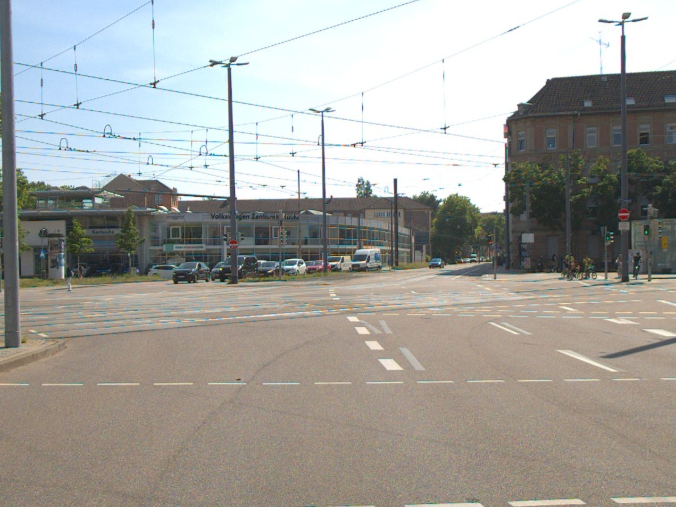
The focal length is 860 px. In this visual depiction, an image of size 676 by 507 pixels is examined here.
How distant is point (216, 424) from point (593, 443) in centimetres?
343

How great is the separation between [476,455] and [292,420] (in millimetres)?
2163

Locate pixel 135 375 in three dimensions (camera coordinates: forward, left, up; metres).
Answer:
(11.70, 2.78, -1.61)

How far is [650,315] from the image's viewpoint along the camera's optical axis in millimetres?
23848

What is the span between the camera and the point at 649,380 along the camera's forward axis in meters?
11.8

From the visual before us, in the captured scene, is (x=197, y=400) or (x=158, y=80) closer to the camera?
(x=197, y=400)

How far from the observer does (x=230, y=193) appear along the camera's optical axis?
55.4 m

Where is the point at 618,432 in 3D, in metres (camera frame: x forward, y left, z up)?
(8.04, -2.59, -1.58)

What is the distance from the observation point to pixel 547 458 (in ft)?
22.5

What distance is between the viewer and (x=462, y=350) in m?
15.4

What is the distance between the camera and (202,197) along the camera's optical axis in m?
55.8

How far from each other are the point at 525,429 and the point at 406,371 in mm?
4525

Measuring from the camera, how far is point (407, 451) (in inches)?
276

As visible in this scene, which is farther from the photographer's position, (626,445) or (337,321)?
(337,321)

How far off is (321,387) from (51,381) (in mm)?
3521

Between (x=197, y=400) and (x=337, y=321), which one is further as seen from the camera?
(x=337, y=321)

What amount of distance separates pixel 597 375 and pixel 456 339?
5.25m

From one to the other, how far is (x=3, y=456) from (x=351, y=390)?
15.6ft

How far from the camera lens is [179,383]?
11001mm

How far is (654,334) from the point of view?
734 inches

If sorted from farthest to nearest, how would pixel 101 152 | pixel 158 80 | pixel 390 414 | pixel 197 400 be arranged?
pixel 101 152 > pixel 158 80 > pixel 197 400 > pixel 390 414

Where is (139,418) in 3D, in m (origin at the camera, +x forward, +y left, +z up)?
(8.41, 1.96, -1.56)

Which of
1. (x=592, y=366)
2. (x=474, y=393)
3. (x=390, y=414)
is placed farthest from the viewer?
(x=592, y=366)
